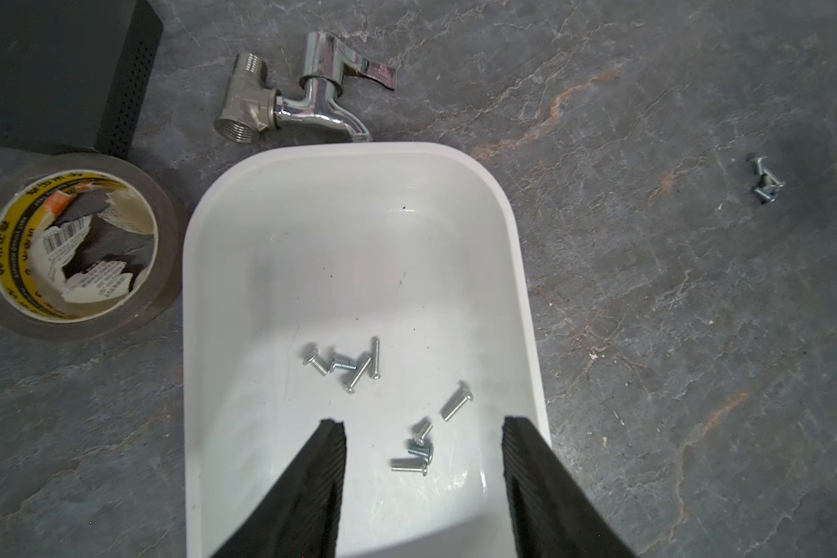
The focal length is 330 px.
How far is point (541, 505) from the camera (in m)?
0.068
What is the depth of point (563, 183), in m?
0.263
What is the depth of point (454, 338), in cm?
22.5
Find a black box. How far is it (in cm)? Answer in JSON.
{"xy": [47, 40], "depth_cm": 19.1}
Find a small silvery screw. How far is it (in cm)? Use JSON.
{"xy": [462, 396], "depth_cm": 21.8}
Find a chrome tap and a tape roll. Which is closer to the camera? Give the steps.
Chrome tap: at (258, 110), depth ≈ 20.9 cm
Tape roll: at (27, 312), depth ≈ 17.3 cm
Compare the depths: 17.3 < 20.9
Answer: tape roll
